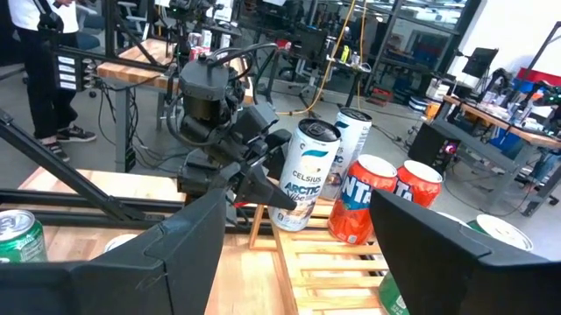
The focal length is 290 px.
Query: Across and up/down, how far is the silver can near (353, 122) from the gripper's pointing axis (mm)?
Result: right: 103, then down: 51
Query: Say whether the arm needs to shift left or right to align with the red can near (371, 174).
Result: right
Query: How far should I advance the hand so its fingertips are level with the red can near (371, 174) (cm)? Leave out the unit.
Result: 23.4
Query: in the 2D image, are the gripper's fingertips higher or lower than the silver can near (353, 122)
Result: lower
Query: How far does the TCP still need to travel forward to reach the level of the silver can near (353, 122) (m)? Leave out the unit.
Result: 0.330
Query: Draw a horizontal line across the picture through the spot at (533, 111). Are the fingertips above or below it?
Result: below
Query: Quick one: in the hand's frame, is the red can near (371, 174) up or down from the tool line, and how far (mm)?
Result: down: 95
